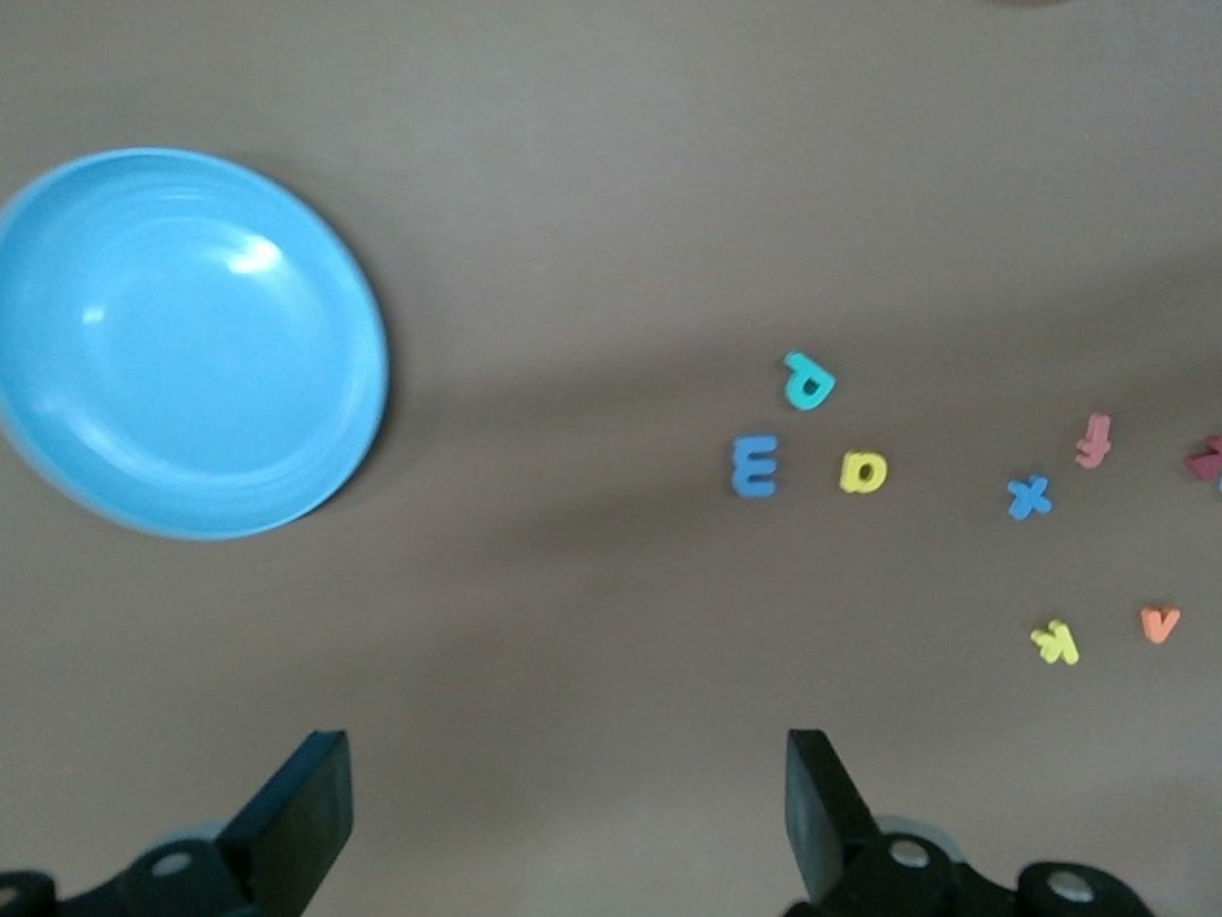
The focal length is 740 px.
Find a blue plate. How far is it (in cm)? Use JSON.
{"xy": [193, 339], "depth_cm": 38.8}
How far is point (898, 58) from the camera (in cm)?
38.7
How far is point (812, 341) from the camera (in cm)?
42.5
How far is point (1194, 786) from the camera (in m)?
0.539
